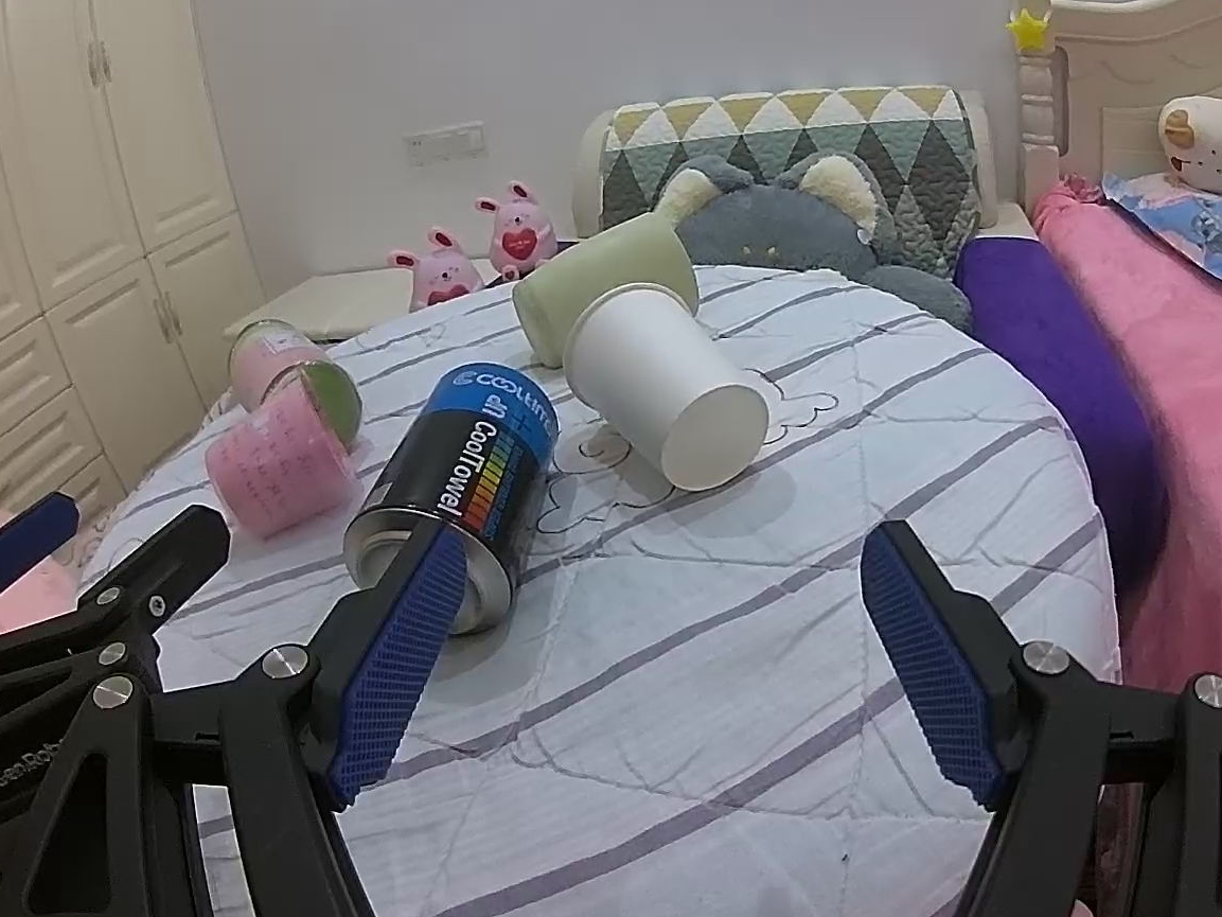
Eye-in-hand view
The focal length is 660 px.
Using a heat-style depth colormap where near is light and far is dark, would the white paper cup at 639,359 or the grey plush cat at 821,211 be the lighter patch? Answer the grey plush cat at 821,211 or the white paper cup at 639,359.
the white paper cup

For a person standing where the camera is and facing the same way, which hand, left or right, is nearer to the grey plush cat at 821,211?
right

With only the camera's flash lighting them and equally reflective surfaces, which should I tell someone will look dimmer, the grey plush cat at 821,211 or the white paper cup at 639,359?
the grey plush cat

In a y-up frame laid over the photo, is the y component of the offset vector from the grey plush cat at 821,211 toward the white paper cup at 639,359 negative or positive?
negative

